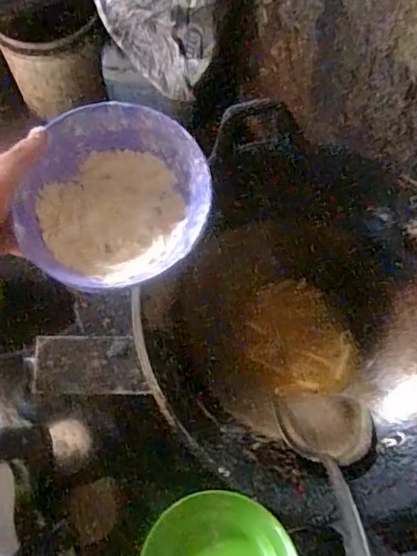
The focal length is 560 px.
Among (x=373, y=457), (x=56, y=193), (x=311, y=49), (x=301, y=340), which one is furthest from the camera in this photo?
(x=311, y=49)

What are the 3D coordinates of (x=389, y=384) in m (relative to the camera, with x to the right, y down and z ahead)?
(0.227, 0.133, 0.777)

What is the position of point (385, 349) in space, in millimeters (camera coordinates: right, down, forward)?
(231, 92, 801)

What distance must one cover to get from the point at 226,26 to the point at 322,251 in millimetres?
699

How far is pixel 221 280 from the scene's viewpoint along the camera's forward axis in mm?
809

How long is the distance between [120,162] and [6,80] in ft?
4.95

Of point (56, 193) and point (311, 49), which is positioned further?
point (311, 49)

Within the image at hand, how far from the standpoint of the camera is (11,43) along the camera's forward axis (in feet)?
4.32

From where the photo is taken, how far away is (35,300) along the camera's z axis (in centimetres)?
130.6

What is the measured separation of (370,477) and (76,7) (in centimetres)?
115.5

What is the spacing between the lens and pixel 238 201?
0.80 meters

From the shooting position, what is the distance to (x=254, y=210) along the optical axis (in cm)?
80.4

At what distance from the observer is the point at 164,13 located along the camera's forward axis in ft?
4.23

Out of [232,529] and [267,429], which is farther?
[232,529]

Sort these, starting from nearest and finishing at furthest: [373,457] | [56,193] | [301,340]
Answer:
1. [56,193]
2. [373,457]
3. [301,340]

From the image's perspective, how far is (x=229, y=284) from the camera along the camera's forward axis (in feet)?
2.66

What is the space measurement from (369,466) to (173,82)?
1.03 metres

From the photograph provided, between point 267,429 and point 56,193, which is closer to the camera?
point 56,193

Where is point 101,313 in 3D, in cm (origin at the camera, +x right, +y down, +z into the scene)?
(-17.9, 5.8, 93.1)

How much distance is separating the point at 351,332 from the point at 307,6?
2.293ft

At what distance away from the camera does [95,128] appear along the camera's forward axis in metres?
0.43

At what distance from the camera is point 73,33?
4.330ft

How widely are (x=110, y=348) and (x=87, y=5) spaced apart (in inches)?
34.68
